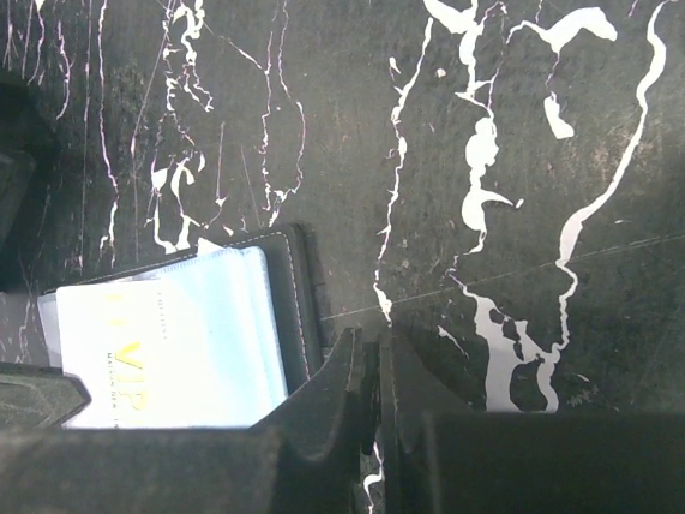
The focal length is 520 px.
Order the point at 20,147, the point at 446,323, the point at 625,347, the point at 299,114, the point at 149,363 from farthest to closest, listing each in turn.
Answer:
the point at 20,147 > the point at 149,363 > the point at 299,114 > the point at 446,323 > the point at 625,347

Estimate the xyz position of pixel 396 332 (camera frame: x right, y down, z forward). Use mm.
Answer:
(16, 22, 151)

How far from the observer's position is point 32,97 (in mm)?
248

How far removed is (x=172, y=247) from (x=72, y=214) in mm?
67

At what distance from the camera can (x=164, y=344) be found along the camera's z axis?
0.200 meters

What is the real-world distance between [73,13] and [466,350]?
210mm

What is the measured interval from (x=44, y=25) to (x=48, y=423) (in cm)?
16.8

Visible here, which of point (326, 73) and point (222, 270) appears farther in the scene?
point (222, 270)

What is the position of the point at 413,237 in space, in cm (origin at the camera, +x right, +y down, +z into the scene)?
(2.0, -0.5, 14.6)

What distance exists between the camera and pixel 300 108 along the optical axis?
16.4cm

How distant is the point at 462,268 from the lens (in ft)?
0.453

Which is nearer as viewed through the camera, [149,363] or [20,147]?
[149,363]

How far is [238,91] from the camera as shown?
0.583 feet

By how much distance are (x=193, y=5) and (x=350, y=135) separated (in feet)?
0.263

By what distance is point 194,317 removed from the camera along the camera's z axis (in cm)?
19.0

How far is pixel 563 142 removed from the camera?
12.1cm

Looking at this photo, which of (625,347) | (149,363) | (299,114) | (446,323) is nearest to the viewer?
(625,347)

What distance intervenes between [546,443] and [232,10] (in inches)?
7.02

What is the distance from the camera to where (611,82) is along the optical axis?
0.374 feet

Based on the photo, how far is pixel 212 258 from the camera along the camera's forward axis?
184 mm

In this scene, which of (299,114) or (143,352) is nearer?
(299,114)

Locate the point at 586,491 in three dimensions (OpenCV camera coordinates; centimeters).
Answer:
(1.4, 1.4, 2.9)

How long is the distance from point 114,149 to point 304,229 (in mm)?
101
